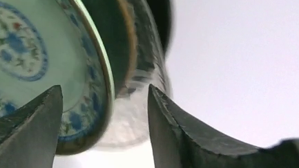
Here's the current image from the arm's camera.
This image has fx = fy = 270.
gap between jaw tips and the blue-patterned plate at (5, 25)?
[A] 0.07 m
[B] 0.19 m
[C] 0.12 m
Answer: A
